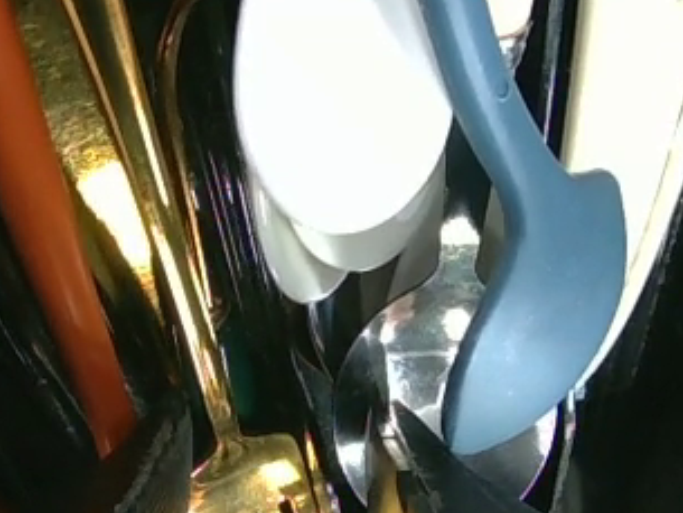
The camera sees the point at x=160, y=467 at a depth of 107 millimeters.
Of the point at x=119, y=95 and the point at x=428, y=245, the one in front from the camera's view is the point at x=119, y=95.
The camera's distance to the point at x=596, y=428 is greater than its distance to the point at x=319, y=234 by 80 millimeters.
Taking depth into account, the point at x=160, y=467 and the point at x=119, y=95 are 45 millimeters apart.
